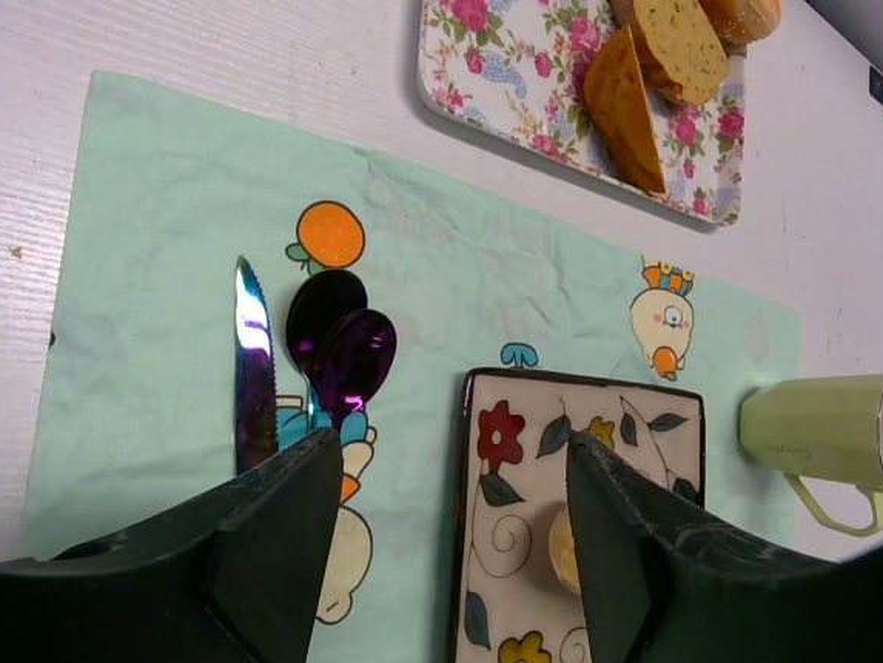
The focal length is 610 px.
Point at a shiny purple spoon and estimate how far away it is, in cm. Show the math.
Location: (356, 353)
Edges: (327, 411), (380, 313)
Apparent size = √((380 − 327)² + (411 − 313)²) = 111 px
True size ≈ 5.4 cm
Distance = focal length × true size / apparent size = 610 × 5.4 / 111 = 29.7 cm
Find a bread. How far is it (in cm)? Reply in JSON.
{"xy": [678, 47], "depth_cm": 42.3}
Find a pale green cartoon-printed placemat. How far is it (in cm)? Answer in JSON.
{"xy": [188, 184], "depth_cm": 26.8}
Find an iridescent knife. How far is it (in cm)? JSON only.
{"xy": [258, 446], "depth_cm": 28.2}
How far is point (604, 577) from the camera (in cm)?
10.4
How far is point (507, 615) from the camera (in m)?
0.350
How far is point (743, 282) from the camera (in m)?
0.510
